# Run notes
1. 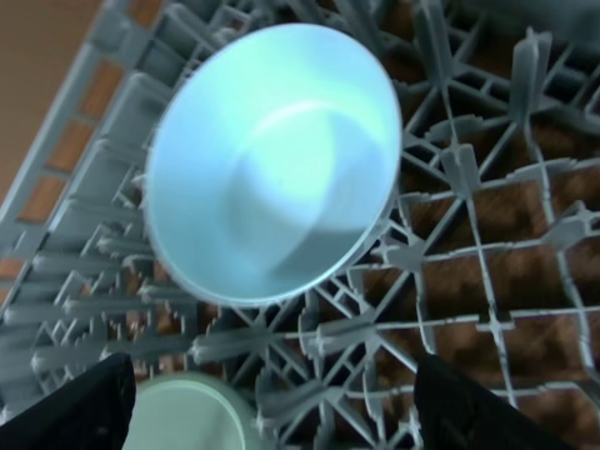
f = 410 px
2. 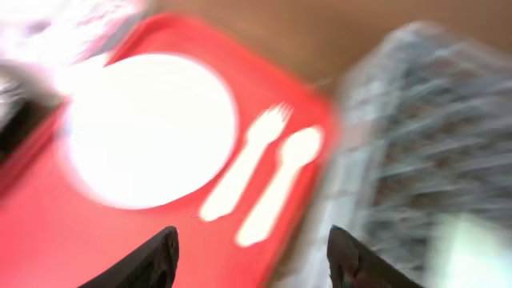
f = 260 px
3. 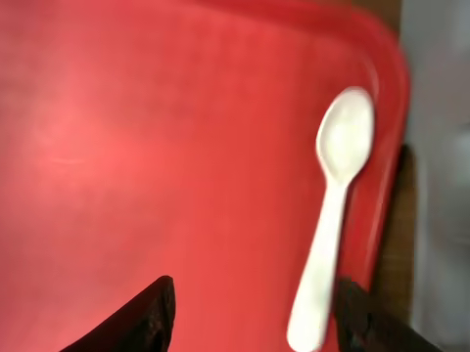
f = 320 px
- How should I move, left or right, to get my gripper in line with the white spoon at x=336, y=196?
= right
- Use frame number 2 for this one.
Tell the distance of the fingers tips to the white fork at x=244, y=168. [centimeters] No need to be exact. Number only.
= 23
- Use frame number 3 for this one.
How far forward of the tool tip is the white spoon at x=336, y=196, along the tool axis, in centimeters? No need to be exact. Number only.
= 10
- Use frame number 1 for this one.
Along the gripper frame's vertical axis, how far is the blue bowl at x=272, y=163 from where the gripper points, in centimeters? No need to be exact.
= 1 up
